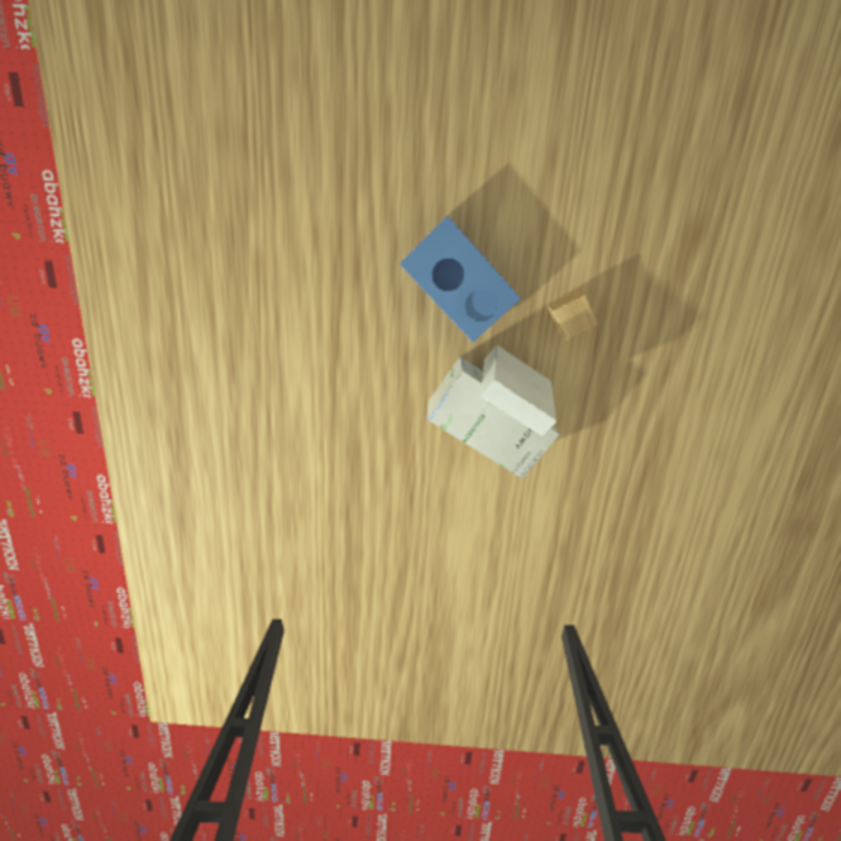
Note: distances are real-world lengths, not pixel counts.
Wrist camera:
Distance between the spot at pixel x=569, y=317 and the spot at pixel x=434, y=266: 12 centimetres
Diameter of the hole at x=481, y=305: 3 centimetres
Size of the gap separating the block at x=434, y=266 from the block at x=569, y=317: 3 centimetres
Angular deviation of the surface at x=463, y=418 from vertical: 90 deg
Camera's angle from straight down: 22 deg
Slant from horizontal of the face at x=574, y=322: 0 deg
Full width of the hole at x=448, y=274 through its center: 3 centimetres
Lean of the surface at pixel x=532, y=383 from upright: 11 deg
